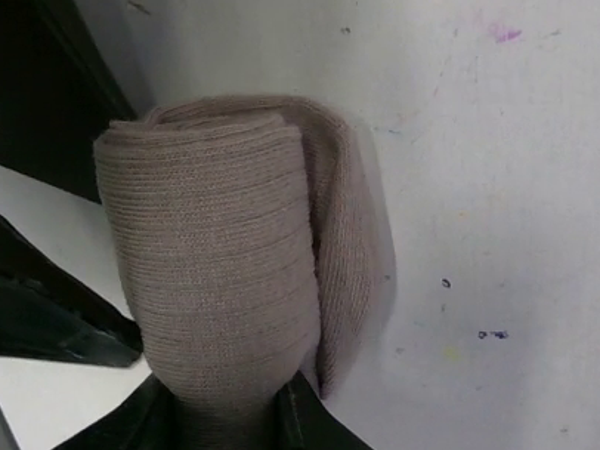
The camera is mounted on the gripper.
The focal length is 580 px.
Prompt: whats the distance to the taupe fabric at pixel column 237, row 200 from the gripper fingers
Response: About 6 cm.

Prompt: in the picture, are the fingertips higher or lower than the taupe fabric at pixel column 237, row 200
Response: Lower.

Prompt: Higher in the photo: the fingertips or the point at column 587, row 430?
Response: The fingertips.

